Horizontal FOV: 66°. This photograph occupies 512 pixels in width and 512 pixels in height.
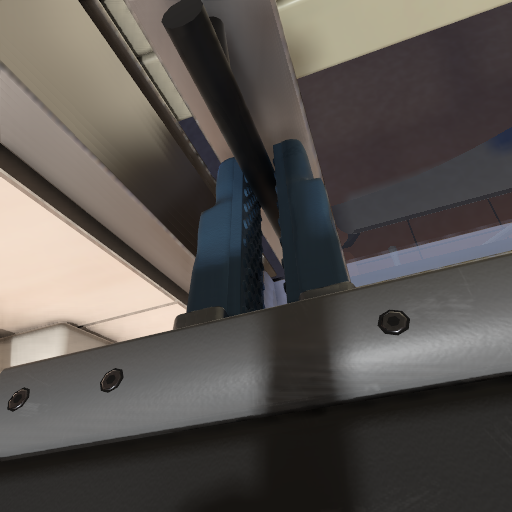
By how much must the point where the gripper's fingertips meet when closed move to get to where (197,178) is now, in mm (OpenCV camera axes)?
(-43, -20, 115)

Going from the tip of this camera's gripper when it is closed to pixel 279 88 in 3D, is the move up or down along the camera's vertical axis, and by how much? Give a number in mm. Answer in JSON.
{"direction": "up", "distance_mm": 27}

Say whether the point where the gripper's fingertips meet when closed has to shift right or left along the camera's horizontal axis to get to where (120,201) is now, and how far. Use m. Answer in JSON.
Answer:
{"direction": "left", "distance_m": 0.063}

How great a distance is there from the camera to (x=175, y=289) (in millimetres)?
248

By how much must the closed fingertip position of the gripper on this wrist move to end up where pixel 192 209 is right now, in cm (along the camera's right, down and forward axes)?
(-4.2, 0.4, 8.9)

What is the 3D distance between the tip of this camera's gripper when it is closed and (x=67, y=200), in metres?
0.086

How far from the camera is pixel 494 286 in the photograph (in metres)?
0.060

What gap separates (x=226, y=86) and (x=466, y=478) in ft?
0.302

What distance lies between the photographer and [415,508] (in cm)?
4.4

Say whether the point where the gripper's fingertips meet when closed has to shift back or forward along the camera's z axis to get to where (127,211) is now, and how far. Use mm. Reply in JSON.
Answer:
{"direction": "forward", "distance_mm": 29}

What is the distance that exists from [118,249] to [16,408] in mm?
127

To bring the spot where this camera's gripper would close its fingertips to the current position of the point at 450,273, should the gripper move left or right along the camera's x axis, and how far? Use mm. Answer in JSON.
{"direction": "right", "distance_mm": 28}

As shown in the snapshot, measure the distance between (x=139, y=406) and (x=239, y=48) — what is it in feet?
0.356

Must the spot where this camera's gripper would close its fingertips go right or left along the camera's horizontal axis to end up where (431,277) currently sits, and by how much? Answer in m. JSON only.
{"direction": "right", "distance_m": 0.025}

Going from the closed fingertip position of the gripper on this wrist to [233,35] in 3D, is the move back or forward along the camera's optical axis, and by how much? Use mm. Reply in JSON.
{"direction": "back", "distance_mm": 30}

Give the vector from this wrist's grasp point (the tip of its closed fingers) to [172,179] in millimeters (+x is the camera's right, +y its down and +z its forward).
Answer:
(-50, -10, 70)

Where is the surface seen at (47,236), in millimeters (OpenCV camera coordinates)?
(-90, -8, 172)

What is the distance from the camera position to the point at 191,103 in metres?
0.140

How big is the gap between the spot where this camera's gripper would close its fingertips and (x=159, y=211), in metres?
0.067

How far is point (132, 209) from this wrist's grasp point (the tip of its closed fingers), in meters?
0.067
